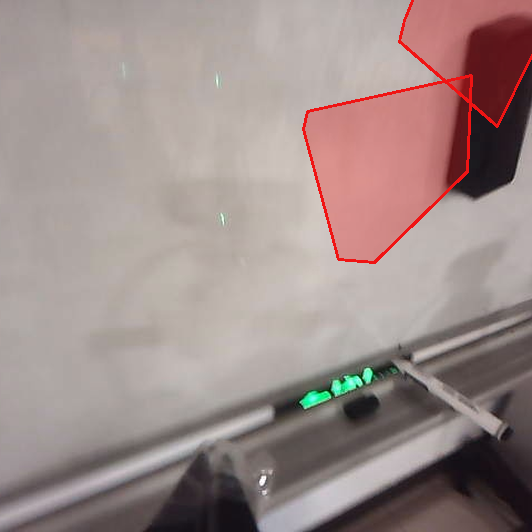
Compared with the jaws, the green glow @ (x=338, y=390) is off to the right.
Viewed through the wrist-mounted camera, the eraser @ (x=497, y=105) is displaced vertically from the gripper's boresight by 8 millimetres up.
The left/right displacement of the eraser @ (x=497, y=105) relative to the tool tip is 171 millimetres to the right.
